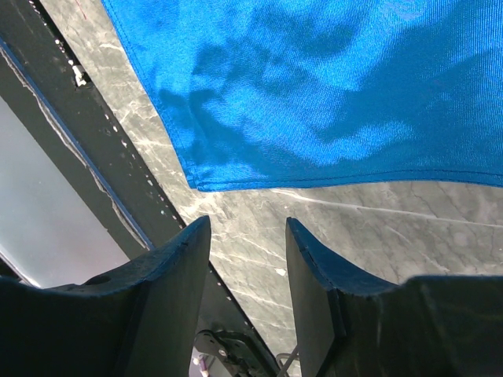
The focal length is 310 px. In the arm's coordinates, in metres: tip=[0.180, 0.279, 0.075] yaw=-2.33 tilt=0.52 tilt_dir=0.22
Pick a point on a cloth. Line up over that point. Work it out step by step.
Cloth: pixel (292, 93)
Spot straight below the gripper: (291, 166)
Gap right in the image ≈ -0.001 m
Gap up in the image ≈ 0.046 m
Image right, in the arm's axes = (cos(yaw), sin(yaw)) = (cos(-2.33), sin(-2.33)) = (-0.688, -0.725)
Image up, in the arm's axes = (-sin(yaw), cos(yaw)) = (0.725, -0.688)
Move = gap right · image right + gap up · image up = -0.001 · (-0.688, -0.725) + 0.046 · (0.725, -0.688) = (0.034, -0.031) m
New position = tip + move = (0.180, 0.279) + (0.034, -0.031) = (0.214, 0.248) m
Distance to move = √(0.034² + (-0.031)²) = 0.046 m
Lined up already (within 0.02 m)? 0.046 ≥ 0.02, so no
